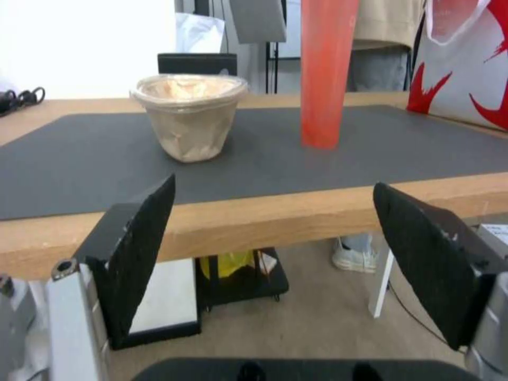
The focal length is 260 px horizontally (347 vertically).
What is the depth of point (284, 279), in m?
1.205
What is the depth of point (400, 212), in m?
0.102
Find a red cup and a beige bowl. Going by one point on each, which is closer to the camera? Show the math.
Red cup: at (324, 73), depth: about 33.0 cm
Beige bowl: at (189, 121), depth: about 27.2 cm
Depths: 27.2 < 33.0
Closer: beige bowl
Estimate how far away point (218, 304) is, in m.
1.108
